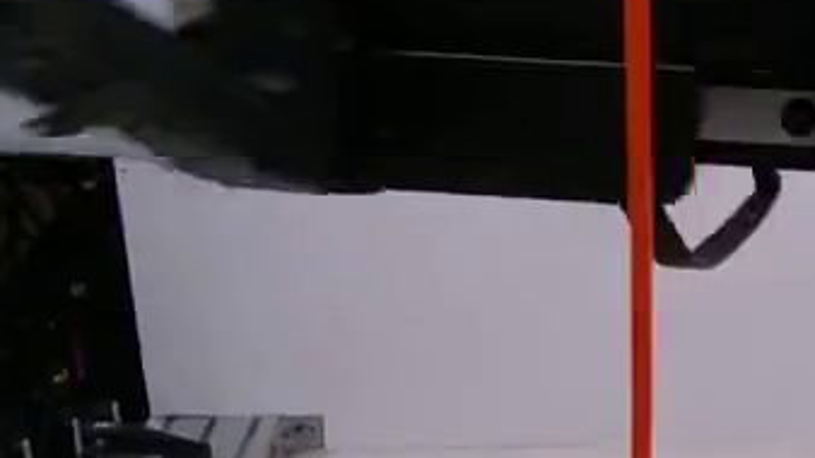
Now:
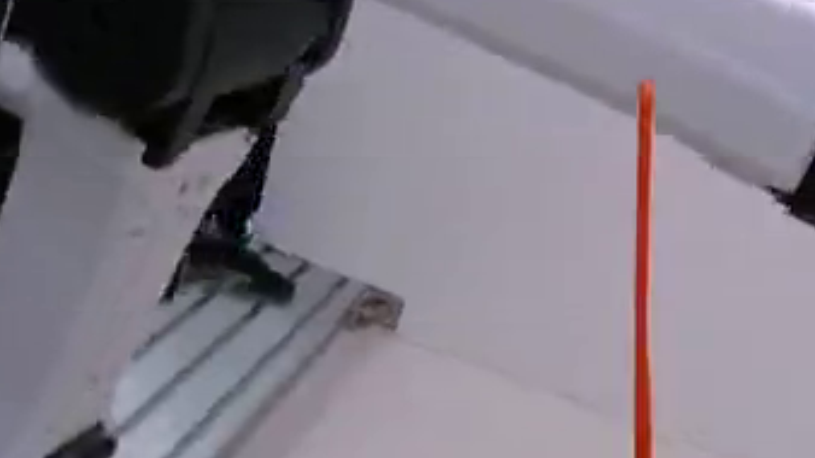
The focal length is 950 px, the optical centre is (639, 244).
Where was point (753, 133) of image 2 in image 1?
moved
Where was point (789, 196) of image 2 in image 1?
moved
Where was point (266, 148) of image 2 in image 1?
[131, 324]
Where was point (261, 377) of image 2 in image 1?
out of view
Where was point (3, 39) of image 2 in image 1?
out of view
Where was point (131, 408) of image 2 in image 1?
out of view
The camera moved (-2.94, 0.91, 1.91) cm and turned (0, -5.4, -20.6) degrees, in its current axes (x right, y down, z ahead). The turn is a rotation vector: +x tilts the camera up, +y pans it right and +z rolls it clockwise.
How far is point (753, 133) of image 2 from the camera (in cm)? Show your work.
In image 1: it moved, so can't triangulate
Depth ≈ 24.7 cm
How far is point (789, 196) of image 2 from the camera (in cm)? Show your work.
In image 1: it moved, so can't triangulate
Depth ≈ 24.9 cm
